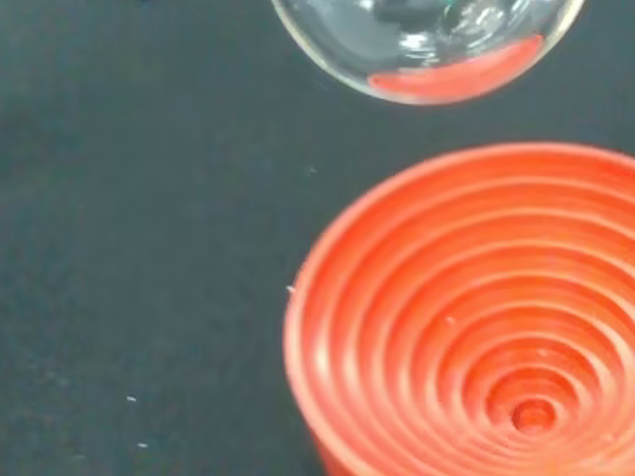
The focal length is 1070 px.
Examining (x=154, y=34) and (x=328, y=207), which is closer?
(x=328, y=207)

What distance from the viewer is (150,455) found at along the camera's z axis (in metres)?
0.275

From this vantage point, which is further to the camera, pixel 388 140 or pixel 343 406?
pixel 388 140

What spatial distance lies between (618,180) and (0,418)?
0.563 ft

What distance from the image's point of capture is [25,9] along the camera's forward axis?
0.434m

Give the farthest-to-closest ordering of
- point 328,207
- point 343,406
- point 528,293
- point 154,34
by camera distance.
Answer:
1. point 154,34
2. point 328,207
3. point 528,293
4. point 343,406

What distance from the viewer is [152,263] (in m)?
0.322

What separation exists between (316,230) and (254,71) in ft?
0.278

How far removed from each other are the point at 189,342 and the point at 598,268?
11.4 centimetres

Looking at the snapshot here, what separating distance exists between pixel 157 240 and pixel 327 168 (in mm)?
57

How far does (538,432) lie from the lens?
0.807 ft

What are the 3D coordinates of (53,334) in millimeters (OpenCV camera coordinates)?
(-75, 27, 310)

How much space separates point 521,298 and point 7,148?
200 millimetres

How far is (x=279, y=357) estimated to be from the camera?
290 millimetres

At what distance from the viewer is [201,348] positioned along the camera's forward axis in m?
0.296

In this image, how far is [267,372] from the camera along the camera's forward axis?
0.940 feet

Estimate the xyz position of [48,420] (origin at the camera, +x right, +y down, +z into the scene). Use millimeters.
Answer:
(-71, 48, 289)

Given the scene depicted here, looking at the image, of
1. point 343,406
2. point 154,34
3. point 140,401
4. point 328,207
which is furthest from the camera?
point 154,34

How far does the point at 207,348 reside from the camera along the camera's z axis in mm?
296

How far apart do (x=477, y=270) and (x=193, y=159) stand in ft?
0.426

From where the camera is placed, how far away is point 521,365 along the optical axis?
0.254 metres

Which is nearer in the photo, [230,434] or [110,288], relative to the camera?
[230,434]

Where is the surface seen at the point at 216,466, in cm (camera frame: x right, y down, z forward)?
(-2.5, 5.7, 27.0)
